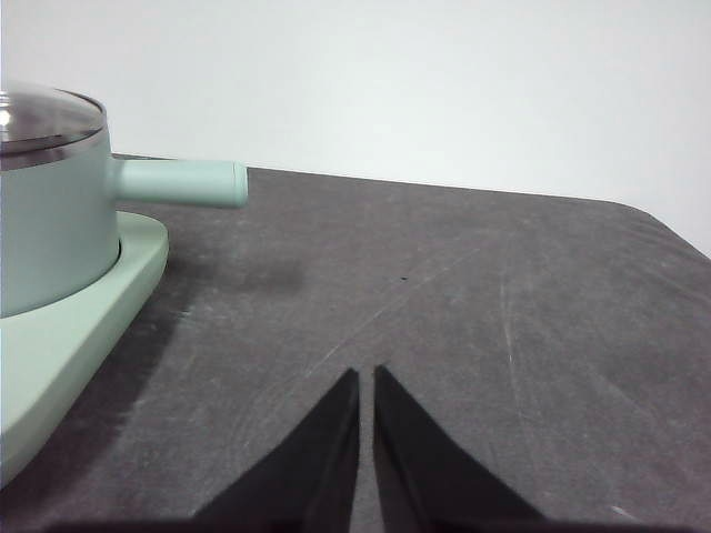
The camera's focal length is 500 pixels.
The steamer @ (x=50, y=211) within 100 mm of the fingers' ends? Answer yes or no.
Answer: No
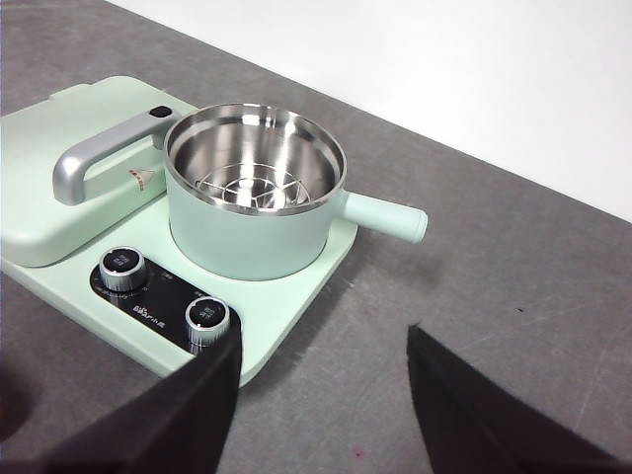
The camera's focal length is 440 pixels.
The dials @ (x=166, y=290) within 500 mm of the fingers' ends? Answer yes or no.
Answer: Yes
